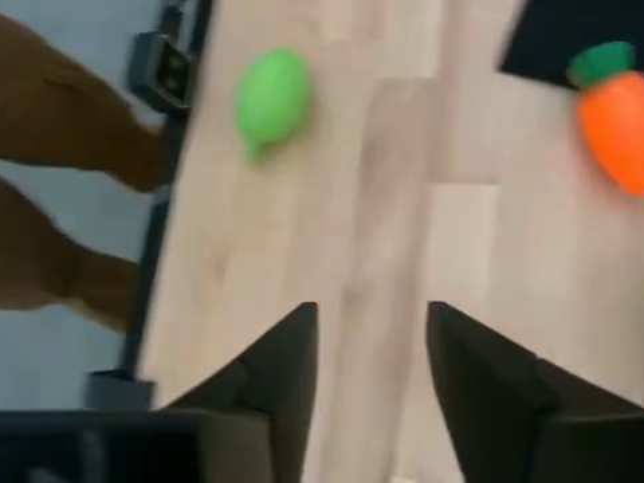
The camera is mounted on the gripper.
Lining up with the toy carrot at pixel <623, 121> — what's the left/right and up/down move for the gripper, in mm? Before approaching the toy carrot at pixel <623, 121>, the arm must first move 147 millimeters to the right and 36 millimeters up.
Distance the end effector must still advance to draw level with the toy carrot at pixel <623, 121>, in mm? For the fingertips to be even with the toy carrot at pixel <623, 121>, the arm must advance 151 millimeters.
